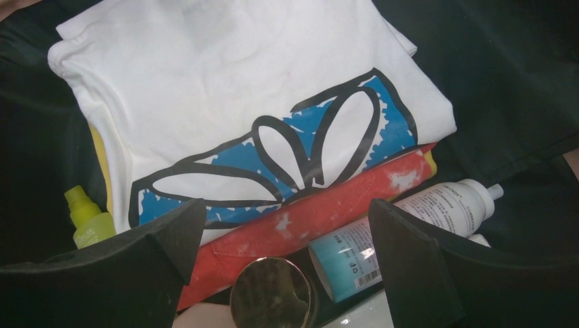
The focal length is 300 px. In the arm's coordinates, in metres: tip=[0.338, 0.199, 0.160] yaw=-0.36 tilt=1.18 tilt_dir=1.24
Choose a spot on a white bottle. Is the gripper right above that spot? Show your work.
White bottle: at (453, 205)
Spot straight below the gripper: (294, 221)
Error right in the image ~ 0.112 m
Error up in the image ~ 0.008 m
Image right, in the arm's axes = (cos(yaw), sin(yaw)) = (cos(-0.36), sin(-0.36)) = (0.936, -0.352)
Image up, in the arm's axes = (-sin(yaw), cos(yaw)) = (0.352, 0.936)
Move = error right * image right + error up * image up = 0.112 * (0.936, -0.352) + 0.008 * (0.352, 0.936) = (0.108, -0.032) m
Goal = tip + move = (0.338, 0.199) + (0.108, -0.032) = (0.446, 0.167) m
Distance to move = sqrt(0.108**2 + (-0.032)**2) = 0.113 m
Lined up (within 0.02 m)? 0.113 >= 0.02, so no
